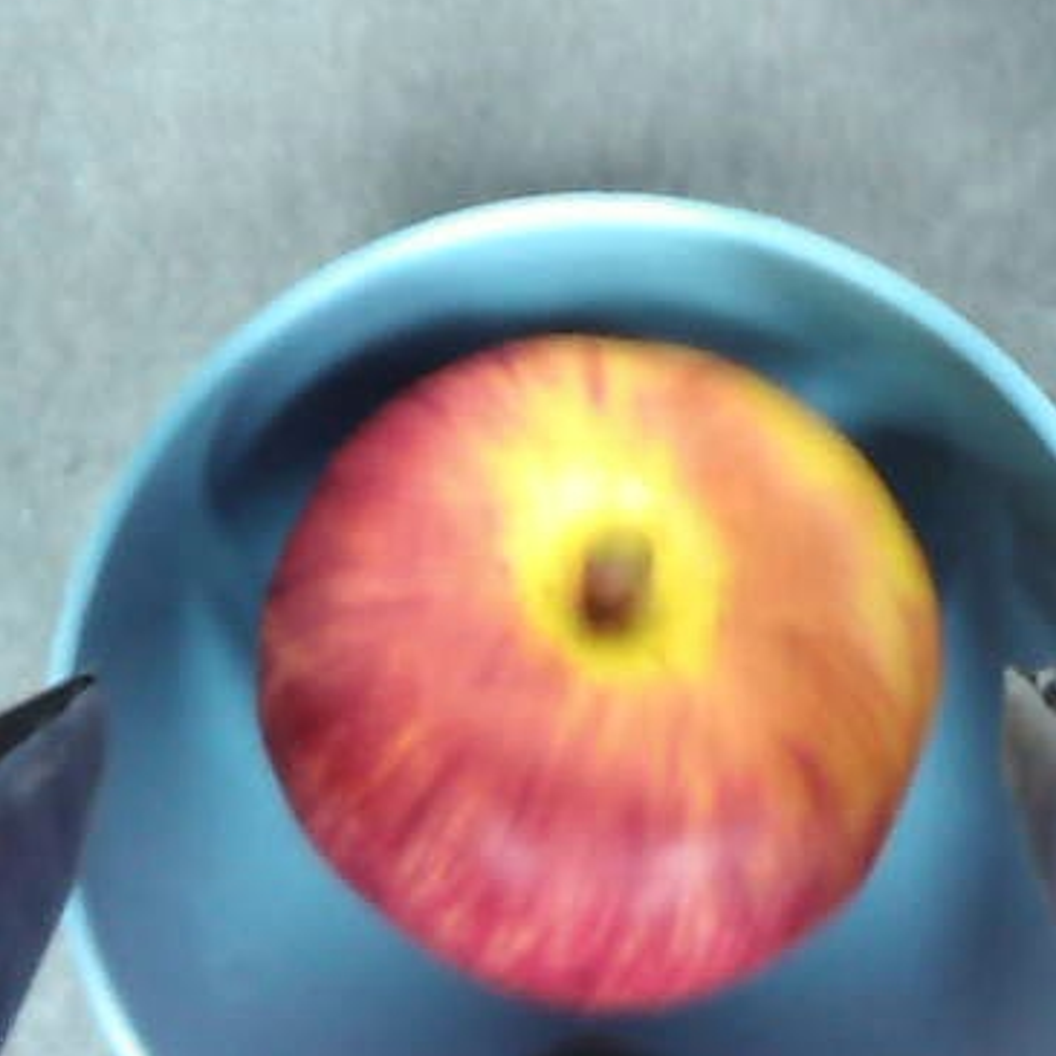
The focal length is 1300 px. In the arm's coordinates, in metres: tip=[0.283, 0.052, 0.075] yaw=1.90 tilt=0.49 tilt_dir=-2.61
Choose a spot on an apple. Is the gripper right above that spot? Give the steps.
Apple: pixel (603, 666)
Going straight down, the gripper lands at: (571, 710)
Offset right in the image ≈ 0.004 m
Offset up in the image ≈ 0.004 m
Image right, in the arm's axes = (cos(yaw), sin(yaw)) = (cos(1.90), sin(1.90)) = (-0.323, 0.946)
Image up, in the arm's axes = (-sin(yaw), cos(yaw)) = (-0.946, -0.323)
Move = offset right × image right + offset up × image up = 0.004 × (-0.323, 0.946) + 0.004 × (-0.946, -0.323) = (-0.005, 0.002) m
New position = tip + move = (0.283, 0.052) + (-0.005, 0.002) = (0.278, 0.054) m
Distance to move = √((-0.005)² + 0.002²) = 0.005 m
Lined up (within 0.02 m)? 0.005 < 0.02, so yes
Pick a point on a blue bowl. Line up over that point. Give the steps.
Blue bowl: pixel (201, 551)
Going straight down, the gripper lands at: (571, 710)
Offset right in the image ≈ -0.047 m
Offset up in the image ≈ 0.016 m
Image right, in the arm's axes = (cos(yaw), sin(yaw)) = (cos(1.90), sin(1.90)) = (-0.323, 0.946)
Image up, in the arm's axes = (-sin(yaw), cos(yaw)) = (-0.946, -0.323)
Move = offset right × image right + offset up × image up = -0.047 × (-0.323, 0.946) + 0.016 × (-0.946, -0.323) = (0.000, -0.050) m
New position = tip + move = (0.283, 0.052) + (0.000, -0.050) = (0.283, 0.002) m
Distance to move = √(0.000² + (-0.050)²) = 0.050 m
Already lined up (within 0.02 m)? 0.050 ≥ 0.02, so no
